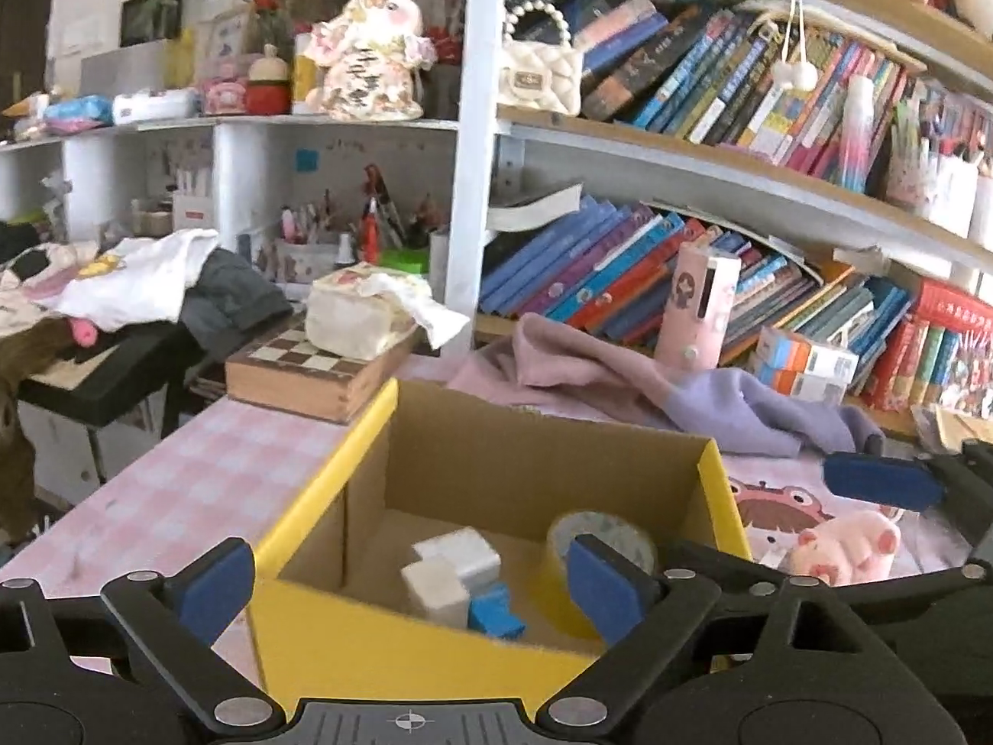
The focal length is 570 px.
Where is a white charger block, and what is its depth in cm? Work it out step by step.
Pixel: (438, 594)
Endpoints: (413, 606), (463, 586)
Apparent span = sqrt((463 - 413)^2 + (606 - 586)^2) = 54 px
Real span: about 3.0 cm
Distance = focal length * real span / apparent span = 570 * 3.0 / 54 = 31.7 cm
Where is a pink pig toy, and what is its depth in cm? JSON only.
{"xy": [845, 549], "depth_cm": 34.3}
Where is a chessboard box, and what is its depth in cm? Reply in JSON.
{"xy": [281, 370], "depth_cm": 56.7}
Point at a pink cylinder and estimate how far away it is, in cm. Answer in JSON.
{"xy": [706, 273], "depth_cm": 58.2}
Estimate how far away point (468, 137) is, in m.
0.607
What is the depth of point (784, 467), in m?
0.551
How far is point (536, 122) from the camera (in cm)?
59.1
